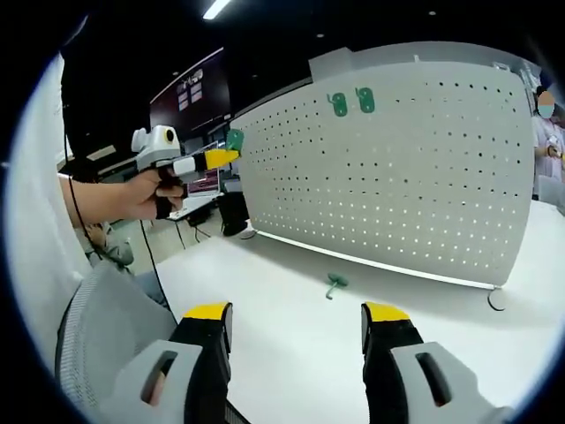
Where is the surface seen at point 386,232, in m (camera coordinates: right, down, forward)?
(0.170, 0.028, 0.314)

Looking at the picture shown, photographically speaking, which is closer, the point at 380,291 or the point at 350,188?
the point at 380,291

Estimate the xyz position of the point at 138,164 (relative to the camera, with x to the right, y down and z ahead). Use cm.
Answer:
(-25.4, -8.6, 21.7)

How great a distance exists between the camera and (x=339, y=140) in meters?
0.310

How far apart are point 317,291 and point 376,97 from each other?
35.0cm

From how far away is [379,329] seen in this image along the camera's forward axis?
0.067m

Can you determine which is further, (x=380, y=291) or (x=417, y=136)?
(x=380, y=291)

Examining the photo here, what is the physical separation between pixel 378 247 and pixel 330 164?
7.31 inches

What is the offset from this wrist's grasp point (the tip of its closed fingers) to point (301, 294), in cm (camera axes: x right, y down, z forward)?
(0.3, 8.5, 19.4)

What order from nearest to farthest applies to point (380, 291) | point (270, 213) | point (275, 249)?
point (380, 291)
point (275, 249)
point (270, 213)

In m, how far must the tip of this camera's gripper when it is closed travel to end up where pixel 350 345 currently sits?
0.155

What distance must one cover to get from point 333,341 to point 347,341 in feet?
0.065

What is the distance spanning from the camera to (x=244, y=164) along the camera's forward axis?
0.532 m

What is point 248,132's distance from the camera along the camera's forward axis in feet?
1.523

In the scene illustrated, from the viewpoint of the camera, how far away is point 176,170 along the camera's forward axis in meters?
0.225

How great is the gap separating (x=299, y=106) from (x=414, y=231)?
0.323 m

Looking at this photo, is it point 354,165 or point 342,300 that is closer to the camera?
point 342,300

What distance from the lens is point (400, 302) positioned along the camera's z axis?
249 millimetres

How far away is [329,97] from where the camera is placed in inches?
11.17

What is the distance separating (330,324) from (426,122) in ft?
1.103

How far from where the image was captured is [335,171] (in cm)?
34.1

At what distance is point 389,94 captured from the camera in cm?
21.4

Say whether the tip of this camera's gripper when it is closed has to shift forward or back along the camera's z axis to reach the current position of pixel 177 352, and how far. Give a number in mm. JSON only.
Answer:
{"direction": "back", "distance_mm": 81}

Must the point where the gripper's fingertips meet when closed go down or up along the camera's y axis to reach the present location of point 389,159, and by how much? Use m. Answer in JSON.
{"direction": "up", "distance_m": 0.149}

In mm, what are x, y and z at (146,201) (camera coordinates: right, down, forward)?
(-240, -26, 236)

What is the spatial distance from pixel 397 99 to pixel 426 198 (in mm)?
162

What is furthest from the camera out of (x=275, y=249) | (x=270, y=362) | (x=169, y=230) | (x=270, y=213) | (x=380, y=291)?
(x=169, y=230)
